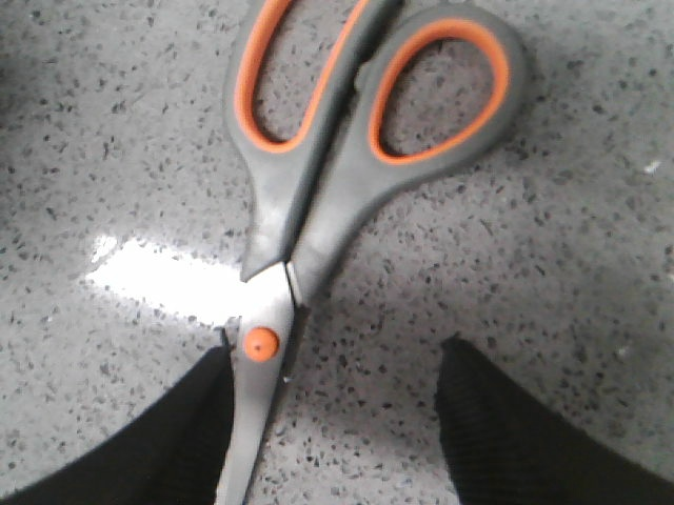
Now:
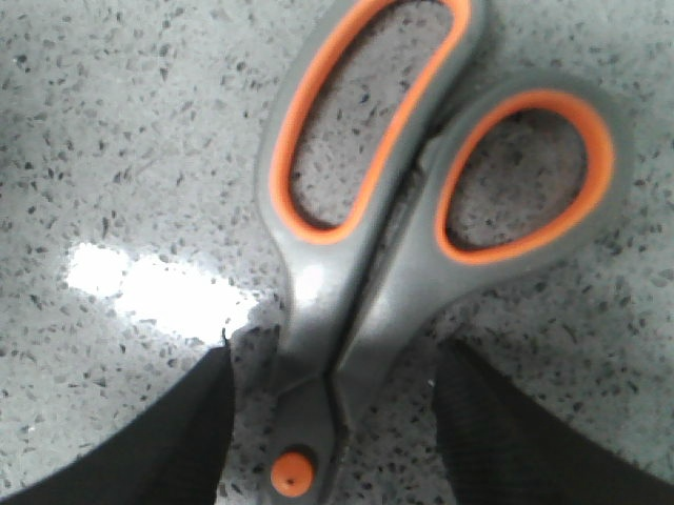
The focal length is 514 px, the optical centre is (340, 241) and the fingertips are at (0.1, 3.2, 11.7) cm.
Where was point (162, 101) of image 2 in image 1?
[150, 44]
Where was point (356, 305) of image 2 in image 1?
[308, 204]
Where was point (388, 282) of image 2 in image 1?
[332, 181]
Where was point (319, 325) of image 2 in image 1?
[278, 221]
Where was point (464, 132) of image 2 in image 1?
[391, 55]
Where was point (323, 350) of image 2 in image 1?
[282, 242]
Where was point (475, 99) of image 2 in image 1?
[399, 28]
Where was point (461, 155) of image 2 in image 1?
[389, 74]
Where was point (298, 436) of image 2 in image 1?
[264, 317]
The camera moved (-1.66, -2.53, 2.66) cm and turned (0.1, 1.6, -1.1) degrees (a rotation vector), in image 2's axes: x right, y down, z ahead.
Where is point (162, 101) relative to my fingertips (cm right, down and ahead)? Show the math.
In image 1: (150, 44)
Lens distortion: small
With the camera's turn undone = (150, 44) rotated by (-0.1, -1.6, 1.1) degrees = (138, 39)
Shift in y = 39 - 101 = -62 px
Pixels from centre = 39 - 241 = -202 px
Depth = (focal length * move down - pixels from centre * move ahead) / shift = (514 * (-2.53) - (-202) * 2.66) / (-62) = (-1300.42 - (-537.32)) / (-62) = -763.1 / (-62) = 12.3 cm
Right of the camera = (x - centre x) * depth / focal length = (162 - 340) * 12.3 / 514 = -4.3 cm
Down from the camera = (y - centre y) * depth / focal length = (101 - 241) * 12.3 / 514 = -3.4 cm
Offset = (right, down, depth) - fingertips = (-4.3, -3.4, 12.3) - (0.1, 3.2, 11.7) = (-4.4, -6.6, 0.6) cm
Between the fingers? no
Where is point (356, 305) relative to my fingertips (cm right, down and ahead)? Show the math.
In image 1: (308, 204)
Lens distortion: small
With the camera's turn undone = (308, 204) rotated by (-0.1, -1.6, 1.1) degrees = (294, 204)
Shift in y = 204 - 305 = -101 px
Pixels from centre = 204 - 241 = -37 px
Depth = (focal length * move down - pixels from centre * move ahead) / shift = (514 * (-2.53) - (-37) * 2.66) / (-101) = (-1300.42 - (-98.42)) / (-101) = -1202 / (-101) = 11.9 cm
Right of the camera = (x - centre x) * depth / focal length = (356 - 340) * 11.9 / 514 = 0.4 cm
Down from the camera = (y - centre y) * depth / focal length = (305 - 241) * 11.9 / 514 = 1.5 cm
Offset = (right, down, depth) - fingertips = (0.4, 1.5, 11.9) - (0.1, 3.2, 11.7) = (0.3, -1.7, 0.2) cm
Between the fingers? maybe
